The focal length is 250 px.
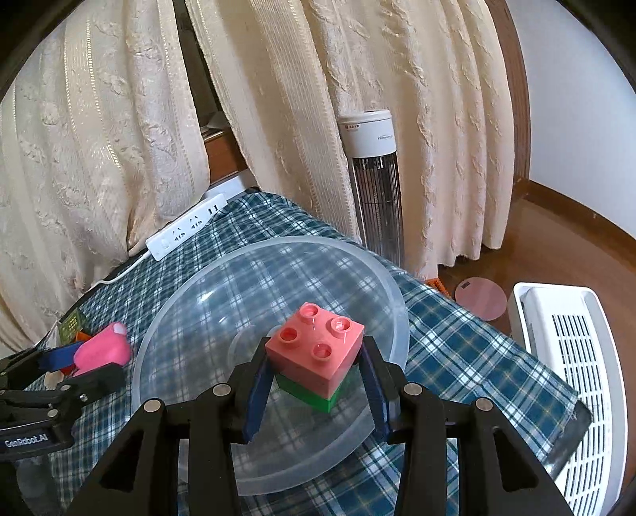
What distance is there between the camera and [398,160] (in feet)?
2.212

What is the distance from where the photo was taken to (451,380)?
128mm

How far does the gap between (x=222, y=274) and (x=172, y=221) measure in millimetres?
264

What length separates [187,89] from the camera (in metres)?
0.295

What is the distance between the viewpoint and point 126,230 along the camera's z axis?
0.402 metres

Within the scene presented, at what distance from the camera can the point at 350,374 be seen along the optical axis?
0.509ft

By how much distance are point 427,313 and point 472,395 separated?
7.3 centimetres

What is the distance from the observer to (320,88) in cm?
34.1

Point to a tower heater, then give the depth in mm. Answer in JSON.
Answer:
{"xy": [376, 191], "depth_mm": 545}

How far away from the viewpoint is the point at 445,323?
16.1cm

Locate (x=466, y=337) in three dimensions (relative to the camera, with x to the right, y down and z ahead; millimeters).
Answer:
(103, 41, 146)

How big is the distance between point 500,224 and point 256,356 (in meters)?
1.386

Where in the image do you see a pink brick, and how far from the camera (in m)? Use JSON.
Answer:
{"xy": [314, 349], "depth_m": 0.098}

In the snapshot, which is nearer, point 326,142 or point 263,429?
point 263,429

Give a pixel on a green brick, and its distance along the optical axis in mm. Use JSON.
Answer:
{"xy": [312, 397], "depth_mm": 107}

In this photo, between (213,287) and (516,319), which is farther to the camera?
(516,319)

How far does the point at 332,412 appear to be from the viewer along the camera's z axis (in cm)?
13.8

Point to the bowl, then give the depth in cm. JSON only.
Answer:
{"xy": [191, 310], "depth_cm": 23.6}

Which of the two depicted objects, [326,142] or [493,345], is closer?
[493,345]

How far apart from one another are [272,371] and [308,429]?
59 millimetres

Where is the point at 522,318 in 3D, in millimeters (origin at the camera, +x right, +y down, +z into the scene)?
(291, 57, 260)
